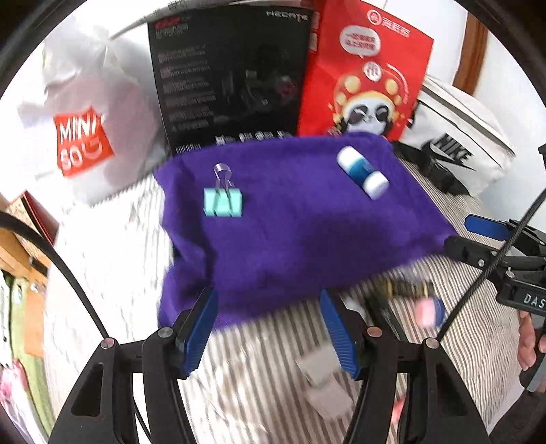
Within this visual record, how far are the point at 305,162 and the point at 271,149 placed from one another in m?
0.054

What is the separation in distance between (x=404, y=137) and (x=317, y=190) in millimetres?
280

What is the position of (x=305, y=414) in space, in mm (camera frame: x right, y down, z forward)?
(31, 151, 128)

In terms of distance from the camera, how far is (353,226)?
234 mm

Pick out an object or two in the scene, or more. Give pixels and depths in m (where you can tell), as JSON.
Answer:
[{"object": "black Hecate box", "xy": [231, 78], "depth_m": 0.217}, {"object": "white Miniso bag", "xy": [81, 136]}, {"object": "red panda bag", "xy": [368, 72], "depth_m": 0.219}, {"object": "grey clip", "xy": [322, 385], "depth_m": 0.125}, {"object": "purple fluffy cloth", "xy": [290, 225], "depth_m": 0.230}, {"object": "white Nike bag", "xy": [460, 136]}]

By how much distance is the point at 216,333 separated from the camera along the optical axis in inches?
6.62

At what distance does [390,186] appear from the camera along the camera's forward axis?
0.281 m

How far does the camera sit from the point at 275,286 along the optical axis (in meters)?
0.189

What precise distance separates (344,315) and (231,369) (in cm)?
12.1

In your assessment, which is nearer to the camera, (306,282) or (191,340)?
(191,340)

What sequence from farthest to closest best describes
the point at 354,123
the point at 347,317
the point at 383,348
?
the point at 354,123 > the point at 347,317 > the point at 383,348

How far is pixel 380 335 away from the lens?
6.9cm

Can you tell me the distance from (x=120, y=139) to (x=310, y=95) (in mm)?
266

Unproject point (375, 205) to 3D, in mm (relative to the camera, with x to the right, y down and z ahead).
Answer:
(144, -42, 255)

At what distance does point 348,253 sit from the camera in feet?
0.699

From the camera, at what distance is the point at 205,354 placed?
0.514 feet

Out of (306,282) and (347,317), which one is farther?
(306,282)

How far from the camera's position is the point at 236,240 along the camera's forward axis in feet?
0.708
